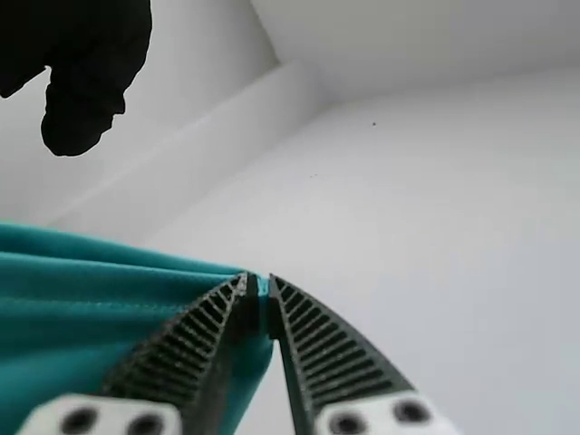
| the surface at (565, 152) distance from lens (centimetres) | 43 |
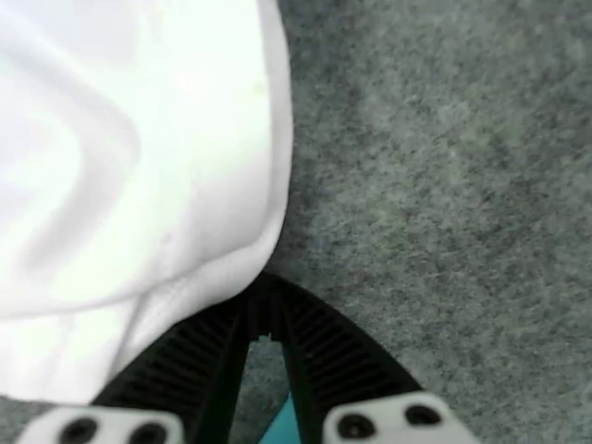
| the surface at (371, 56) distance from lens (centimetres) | 10 |
